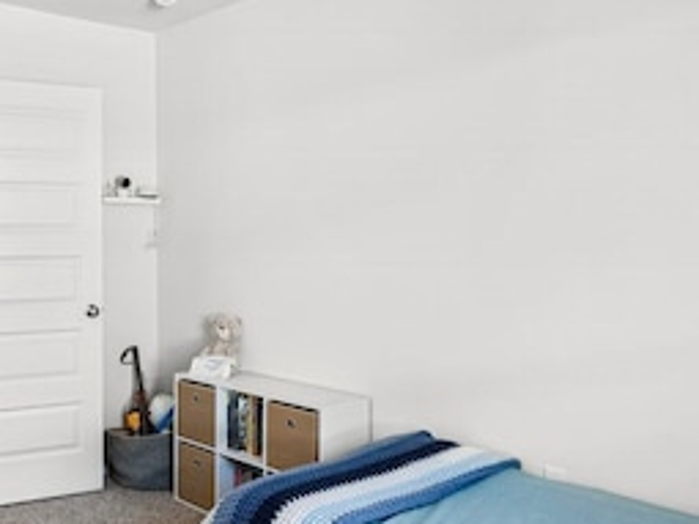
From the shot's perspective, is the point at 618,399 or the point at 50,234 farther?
the point at 50,234

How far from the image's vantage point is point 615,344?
9.27ft

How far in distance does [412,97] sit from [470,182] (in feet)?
1.50

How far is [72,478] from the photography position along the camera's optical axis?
152 inches

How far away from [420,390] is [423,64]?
1.34 m

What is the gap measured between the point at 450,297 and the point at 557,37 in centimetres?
102

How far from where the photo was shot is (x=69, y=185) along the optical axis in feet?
12.7

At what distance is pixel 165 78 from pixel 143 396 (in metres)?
1.90

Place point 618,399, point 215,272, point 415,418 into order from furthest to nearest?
point 215,272 > point 415,418 > point 618,399

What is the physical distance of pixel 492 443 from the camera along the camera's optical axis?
3.11m

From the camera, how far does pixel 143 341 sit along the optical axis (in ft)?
14.6

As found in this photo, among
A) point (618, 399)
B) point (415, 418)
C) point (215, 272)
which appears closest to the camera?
point (618, 399)

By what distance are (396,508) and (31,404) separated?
2.22 metres

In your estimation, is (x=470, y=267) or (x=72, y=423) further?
(x=72, y=423)

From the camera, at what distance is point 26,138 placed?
371 centimetres

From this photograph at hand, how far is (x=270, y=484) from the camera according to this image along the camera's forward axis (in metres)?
2.50

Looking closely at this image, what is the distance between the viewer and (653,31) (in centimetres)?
275

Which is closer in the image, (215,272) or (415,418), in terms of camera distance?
(415,418)

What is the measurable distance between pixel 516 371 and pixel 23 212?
2.46 metres

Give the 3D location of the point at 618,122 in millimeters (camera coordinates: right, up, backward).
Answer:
(833, 458, -2823)

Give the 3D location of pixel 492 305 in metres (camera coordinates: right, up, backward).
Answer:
(0.50, -0.17, -3.11)

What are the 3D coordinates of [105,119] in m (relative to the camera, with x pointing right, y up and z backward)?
(-1.43, 0.84, -4.24)

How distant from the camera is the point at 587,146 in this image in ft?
9.47
